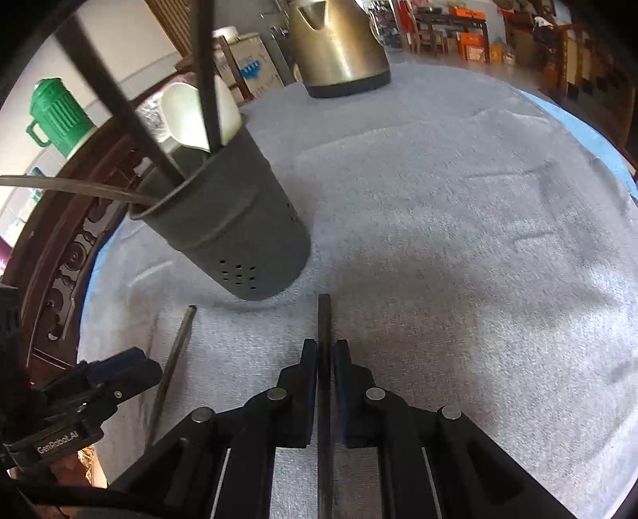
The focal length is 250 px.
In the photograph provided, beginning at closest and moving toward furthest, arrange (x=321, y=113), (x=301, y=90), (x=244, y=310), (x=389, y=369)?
1. (x=389, y=369)
2. (x=244, y=310)
3. (x=321, y=113)
4. (x=301, y=90)

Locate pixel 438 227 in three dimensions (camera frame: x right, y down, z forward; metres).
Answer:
(0.076, -0.036, 0.148)

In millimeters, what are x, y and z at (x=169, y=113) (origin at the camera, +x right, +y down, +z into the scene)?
(-84, -92, 90)

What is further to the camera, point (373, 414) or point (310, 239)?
point (310, 239)

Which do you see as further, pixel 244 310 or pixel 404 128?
pixel 404 128

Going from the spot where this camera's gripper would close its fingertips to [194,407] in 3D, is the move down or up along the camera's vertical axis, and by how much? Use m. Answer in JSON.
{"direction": "down", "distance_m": 0.051}

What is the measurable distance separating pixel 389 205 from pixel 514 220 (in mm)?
96

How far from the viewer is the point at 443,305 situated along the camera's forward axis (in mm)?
123

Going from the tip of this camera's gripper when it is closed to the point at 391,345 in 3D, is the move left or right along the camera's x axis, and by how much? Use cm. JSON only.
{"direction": "right", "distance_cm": 3.5}

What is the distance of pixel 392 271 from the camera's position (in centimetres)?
14.3

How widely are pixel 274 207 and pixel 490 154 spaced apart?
19.9 cm

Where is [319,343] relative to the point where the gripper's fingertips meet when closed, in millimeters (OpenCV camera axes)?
(-3, -3, 1)

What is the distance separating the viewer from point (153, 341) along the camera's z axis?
0.178 meters

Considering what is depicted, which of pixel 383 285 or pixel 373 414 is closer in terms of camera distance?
pixel 373 414

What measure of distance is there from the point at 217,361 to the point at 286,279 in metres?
0.074

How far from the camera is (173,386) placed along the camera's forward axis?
0.151 meters

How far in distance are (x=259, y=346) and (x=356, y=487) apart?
0.101m

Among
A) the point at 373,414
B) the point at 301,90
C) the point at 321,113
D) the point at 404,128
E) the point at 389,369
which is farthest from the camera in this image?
the point at 301,90

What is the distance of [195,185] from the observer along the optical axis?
0.081 metres

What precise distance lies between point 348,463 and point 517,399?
0.308 feet

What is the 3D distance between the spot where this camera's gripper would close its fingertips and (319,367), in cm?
1.1

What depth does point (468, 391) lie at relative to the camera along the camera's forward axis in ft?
0.322

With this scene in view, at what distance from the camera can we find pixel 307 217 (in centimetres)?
18.6

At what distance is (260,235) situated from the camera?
0.395 feet

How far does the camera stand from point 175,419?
137mm

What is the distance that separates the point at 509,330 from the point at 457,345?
1.29 inches

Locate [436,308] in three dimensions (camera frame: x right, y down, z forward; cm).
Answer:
(6.2, 1.5, 12.4)
